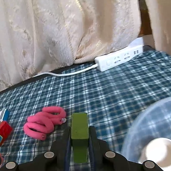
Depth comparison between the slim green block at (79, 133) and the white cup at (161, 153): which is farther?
the white cup
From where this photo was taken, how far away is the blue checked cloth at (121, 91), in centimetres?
30 centimetres
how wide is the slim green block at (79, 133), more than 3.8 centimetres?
no
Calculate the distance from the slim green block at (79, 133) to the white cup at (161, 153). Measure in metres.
0.12 metres
